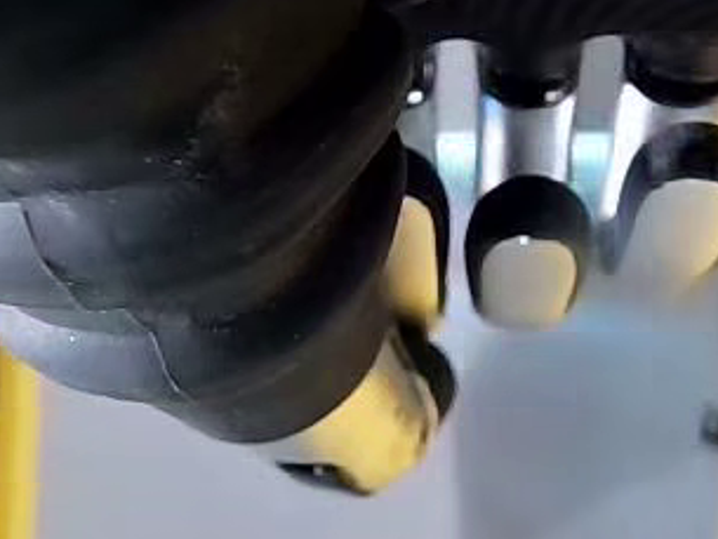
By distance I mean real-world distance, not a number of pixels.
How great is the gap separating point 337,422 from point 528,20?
0.059 m

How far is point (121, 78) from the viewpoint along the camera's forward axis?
49mm

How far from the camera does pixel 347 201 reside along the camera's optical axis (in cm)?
7.9

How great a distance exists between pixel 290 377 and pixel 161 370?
0.046ft

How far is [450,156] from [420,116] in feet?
0.061

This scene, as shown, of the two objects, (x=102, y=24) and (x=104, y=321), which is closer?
(x=102, y=24)

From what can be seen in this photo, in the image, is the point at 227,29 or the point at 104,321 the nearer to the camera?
the point at 227,29

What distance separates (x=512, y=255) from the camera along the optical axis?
12.2 cm

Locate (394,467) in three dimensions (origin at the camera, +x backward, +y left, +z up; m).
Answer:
(-0.116, -0.006, -0.033)

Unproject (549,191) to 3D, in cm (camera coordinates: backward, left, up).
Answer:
(-12.4, -3.3, 1.3)

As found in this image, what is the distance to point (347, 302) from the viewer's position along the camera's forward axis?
0.261 ft

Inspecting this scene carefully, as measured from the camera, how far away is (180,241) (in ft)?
0.202

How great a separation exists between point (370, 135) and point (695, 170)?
6.9 centimetres

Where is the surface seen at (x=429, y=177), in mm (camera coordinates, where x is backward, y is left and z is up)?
(-114, -11, 15)

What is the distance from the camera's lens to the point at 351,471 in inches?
4.36

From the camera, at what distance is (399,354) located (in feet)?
0.351

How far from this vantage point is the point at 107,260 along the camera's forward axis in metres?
0.062

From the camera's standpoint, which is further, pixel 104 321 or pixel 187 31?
pixel 104 321

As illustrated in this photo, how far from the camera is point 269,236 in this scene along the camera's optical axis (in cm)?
6.5
